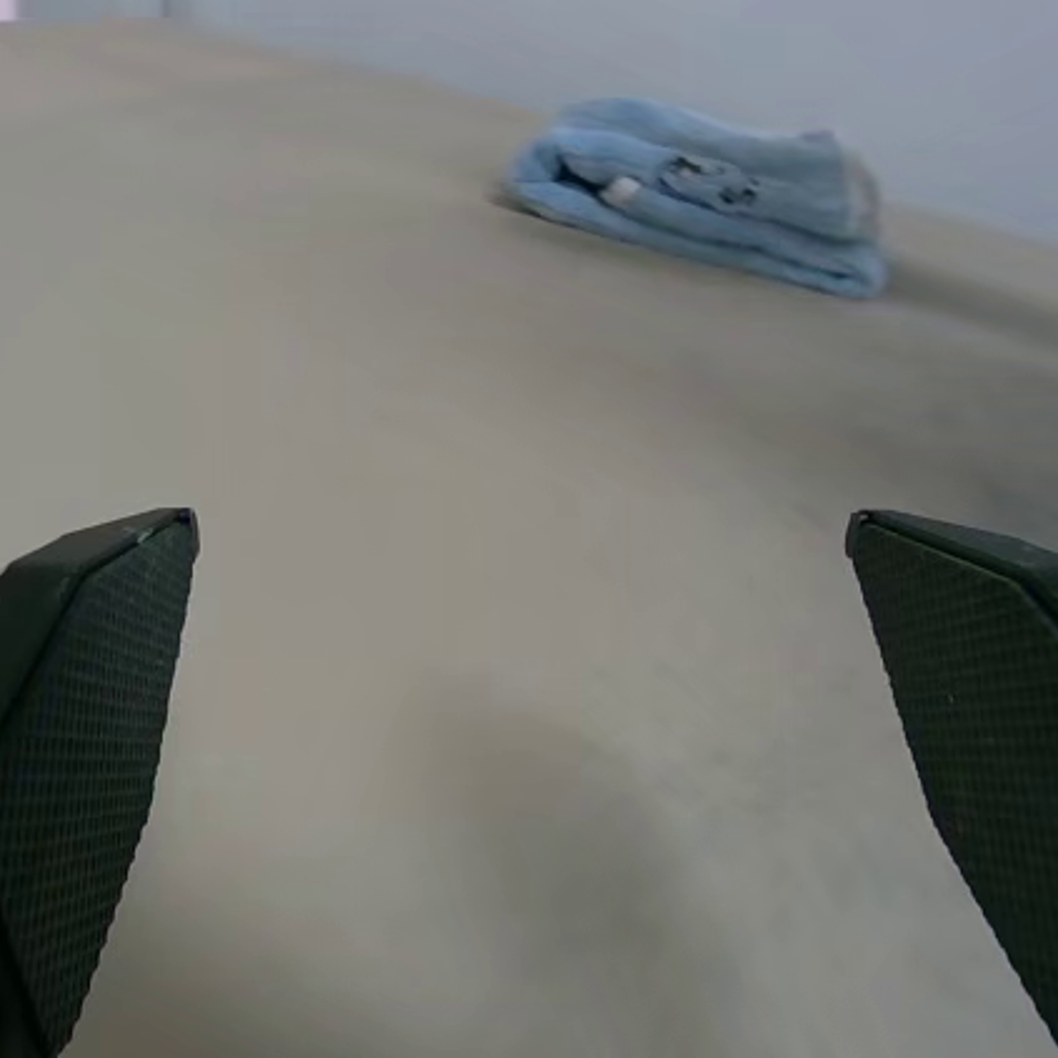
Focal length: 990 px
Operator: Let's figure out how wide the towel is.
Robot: About 7 centimeters.
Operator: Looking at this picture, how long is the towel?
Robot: About 17 centimeters.
